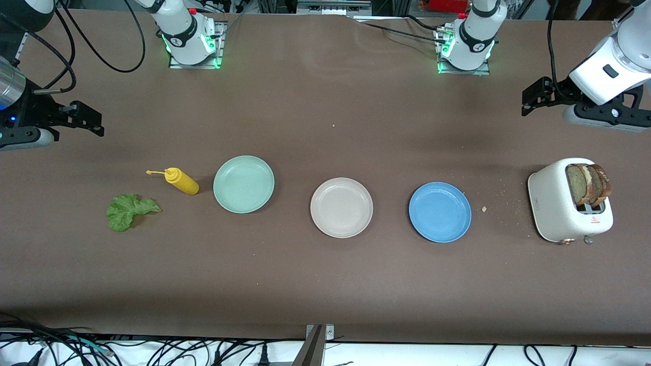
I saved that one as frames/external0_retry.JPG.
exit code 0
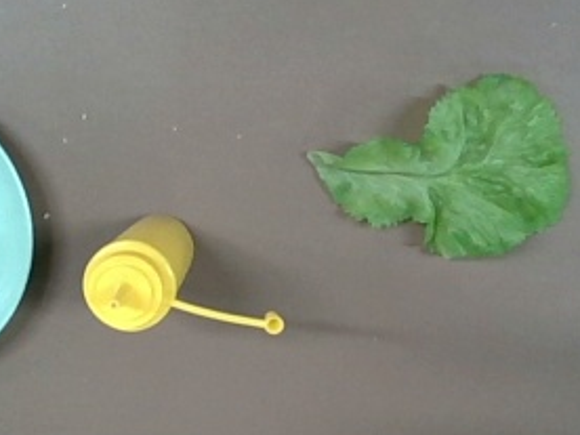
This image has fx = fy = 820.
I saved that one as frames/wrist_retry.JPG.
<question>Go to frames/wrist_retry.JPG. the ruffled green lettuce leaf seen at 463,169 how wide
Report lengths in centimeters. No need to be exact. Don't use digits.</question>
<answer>Ten centimetres.</answer>
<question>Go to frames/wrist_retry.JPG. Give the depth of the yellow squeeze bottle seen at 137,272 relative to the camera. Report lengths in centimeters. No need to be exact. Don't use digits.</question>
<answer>Forty-one centimetres.</answer>
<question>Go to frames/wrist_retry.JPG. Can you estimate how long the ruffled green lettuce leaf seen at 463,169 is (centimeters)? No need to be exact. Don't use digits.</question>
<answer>Fourteen centimetres.</answer>
